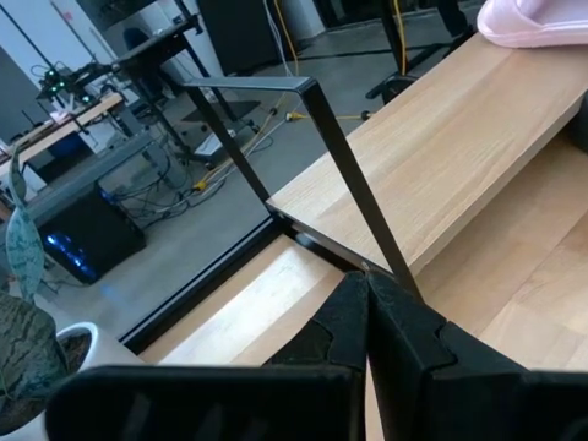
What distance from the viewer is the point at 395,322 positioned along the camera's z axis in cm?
7.3

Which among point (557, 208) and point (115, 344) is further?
point (115, 344)

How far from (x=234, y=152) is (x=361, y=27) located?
4845 mm

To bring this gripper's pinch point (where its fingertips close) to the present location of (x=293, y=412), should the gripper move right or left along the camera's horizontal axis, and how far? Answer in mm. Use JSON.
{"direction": "left", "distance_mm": 17}

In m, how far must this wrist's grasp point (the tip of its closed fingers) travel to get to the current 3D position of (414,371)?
0.048

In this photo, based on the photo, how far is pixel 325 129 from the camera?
0.629 ft

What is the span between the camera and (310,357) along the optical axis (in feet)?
0.198

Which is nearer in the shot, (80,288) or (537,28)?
(537,28)

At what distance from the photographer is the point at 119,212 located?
2646 millimetres

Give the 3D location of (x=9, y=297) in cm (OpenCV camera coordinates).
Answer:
(-17.2, 4.7, 25.0)

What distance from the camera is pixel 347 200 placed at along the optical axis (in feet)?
1.118

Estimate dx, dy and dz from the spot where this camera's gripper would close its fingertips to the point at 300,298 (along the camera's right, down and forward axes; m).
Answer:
(-0.011, 0.048, 0.238)

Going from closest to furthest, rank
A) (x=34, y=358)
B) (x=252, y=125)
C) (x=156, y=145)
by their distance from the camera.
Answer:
(x=34, y=358)
(x=156, y=145)
(x=252, y=125)

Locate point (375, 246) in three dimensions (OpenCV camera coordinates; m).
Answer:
(0.058, 0.019, 0.280)

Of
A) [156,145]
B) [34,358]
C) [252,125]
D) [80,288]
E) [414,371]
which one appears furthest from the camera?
[252,125]

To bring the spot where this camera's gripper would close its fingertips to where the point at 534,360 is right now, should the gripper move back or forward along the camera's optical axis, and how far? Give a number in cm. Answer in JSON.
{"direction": "forward", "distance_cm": 10.6}

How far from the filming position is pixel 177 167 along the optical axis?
10.623 feet

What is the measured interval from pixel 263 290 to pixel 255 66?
4.976 m

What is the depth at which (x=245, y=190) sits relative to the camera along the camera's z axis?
2686 mm

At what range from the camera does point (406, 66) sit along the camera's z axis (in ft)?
9.656

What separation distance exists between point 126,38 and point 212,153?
130.3cm

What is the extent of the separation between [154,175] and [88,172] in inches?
23.00

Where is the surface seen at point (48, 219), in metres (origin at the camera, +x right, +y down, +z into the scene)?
(-1.452, -0.003, 2.436)

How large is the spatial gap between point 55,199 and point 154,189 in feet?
2.582

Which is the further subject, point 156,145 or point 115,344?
point 156,145

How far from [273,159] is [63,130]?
136.8cm

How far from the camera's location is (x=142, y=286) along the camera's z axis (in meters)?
2.336
